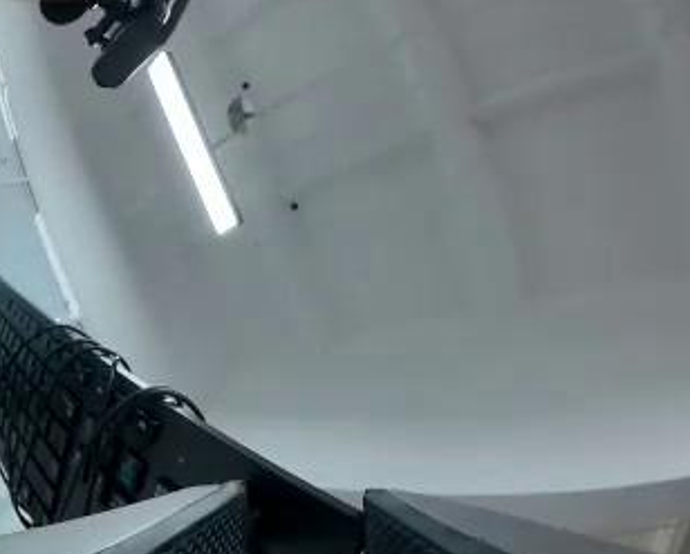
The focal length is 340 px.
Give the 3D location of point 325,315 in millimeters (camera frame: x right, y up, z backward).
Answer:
(-159, -323, -2869)

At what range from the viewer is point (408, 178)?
2.385 meters

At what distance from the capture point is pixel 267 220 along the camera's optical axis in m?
2.839

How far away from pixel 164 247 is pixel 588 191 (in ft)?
11.395

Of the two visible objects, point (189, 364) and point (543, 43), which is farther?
point (189, 364)

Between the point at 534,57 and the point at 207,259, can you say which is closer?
the point at 534,57

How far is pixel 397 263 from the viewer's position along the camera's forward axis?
100.39 inches

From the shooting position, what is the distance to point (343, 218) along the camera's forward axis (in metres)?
2.624

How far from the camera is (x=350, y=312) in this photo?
2.783 meters

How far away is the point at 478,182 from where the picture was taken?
223.0cm

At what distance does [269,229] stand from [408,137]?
4.352ft

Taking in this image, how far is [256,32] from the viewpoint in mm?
2463

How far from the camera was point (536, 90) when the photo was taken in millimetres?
1973

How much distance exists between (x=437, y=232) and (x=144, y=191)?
264.9cm

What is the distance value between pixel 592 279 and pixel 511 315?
1.979 feet

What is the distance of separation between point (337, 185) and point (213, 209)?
1.020 metres

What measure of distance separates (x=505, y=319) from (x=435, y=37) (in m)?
1.993

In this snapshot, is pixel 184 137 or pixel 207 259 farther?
pixel 207 259

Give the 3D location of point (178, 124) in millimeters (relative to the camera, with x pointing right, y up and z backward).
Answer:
(-970, 940, -1831)

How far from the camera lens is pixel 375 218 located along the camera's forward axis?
254.5 cm

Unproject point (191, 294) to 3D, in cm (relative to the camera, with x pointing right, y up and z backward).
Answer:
(-149.4, -15.4, -310.3)
